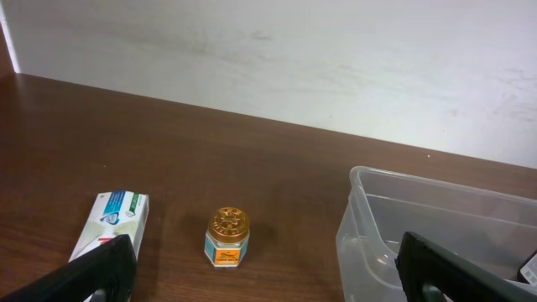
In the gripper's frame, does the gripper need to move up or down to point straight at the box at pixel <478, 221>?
down
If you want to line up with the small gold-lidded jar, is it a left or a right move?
left
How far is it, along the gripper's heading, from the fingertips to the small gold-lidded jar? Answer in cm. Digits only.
12.6
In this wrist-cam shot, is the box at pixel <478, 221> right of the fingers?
yes
